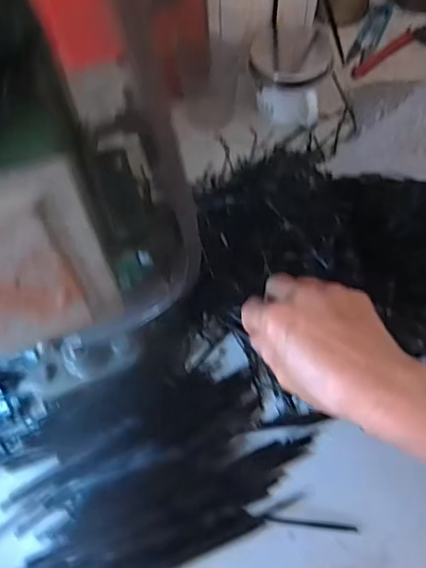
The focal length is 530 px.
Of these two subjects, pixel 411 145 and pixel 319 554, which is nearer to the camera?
pixel 319 554

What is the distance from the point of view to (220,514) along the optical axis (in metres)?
0.358

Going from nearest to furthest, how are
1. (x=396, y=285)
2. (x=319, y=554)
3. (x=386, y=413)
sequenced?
(x=386, y=413) → (x=319, y=554) → (x=396, y=285)

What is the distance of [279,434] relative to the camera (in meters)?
0.385

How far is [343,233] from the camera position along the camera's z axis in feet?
1.399

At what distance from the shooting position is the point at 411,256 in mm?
387

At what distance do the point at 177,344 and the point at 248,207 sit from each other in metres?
0.125

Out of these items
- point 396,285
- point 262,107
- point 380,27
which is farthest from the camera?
point 380,27

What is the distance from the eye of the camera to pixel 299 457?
0.378 m

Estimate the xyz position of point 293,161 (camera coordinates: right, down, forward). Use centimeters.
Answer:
(7.4, -11.2, 49.0)

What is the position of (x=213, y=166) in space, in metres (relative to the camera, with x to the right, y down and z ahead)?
(0.000, -0.109, 0.496)

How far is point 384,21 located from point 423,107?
0.203m

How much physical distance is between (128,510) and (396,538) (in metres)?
0.177

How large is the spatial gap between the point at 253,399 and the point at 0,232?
0.854 ft

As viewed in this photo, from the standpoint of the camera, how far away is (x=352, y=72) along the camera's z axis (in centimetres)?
55.1

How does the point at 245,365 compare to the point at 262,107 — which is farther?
the point at 262,107

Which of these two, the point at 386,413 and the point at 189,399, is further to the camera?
the point at 189,399

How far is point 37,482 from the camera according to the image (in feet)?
1.231

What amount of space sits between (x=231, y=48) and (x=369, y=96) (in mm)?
146

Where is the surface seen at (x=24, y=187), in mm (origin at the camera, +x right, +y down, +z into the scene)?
(-61, -31, 174)

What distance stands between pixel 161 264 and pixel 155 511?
0.547ft

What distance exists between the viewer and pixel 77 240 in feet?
0.672

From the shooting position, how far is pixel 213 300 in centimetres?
42.8
